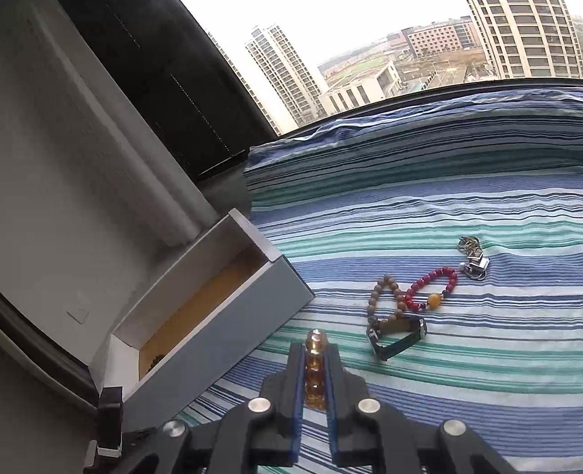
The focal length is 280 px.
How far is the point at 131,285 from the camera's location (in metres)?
1.069

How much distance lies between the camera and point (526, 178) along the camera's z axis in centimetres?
36.4

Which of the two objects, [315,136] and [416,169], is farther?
[315,136]

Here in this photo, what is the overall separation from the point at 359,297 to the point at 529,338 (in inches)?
9.76

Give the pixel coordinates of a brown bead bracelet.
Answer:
(380, 296)

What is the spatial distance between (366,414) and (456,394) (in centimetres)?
24.1

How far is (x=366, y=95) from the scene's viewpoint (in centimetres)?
65.7

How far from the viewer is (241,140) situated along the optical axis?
3.015 ft

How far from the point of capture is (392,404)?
248 mm

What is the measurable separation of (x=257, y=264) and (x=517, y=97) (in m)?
0.654

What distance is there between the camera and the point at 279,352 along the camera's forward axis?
1.299 ft

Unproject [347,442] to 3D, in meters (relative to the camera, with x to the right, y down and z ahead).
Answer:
(0.014, 0.055, 0.058)

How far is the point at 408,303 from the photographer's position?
1.085 feet

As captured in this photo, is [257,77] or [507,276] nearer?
[507,276]

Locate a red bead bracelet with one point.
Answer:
[432, 287]

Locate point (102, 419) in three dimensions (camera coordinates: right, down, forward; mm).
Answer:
(-196, 170, 185)

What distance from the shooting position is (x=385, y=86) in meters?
0.615

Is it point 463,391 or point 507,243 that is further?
point 507,243

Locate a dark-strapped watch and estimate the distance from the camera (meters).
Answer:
(400,337), 0.295 meters

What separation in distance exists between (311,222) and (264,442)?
571 mm
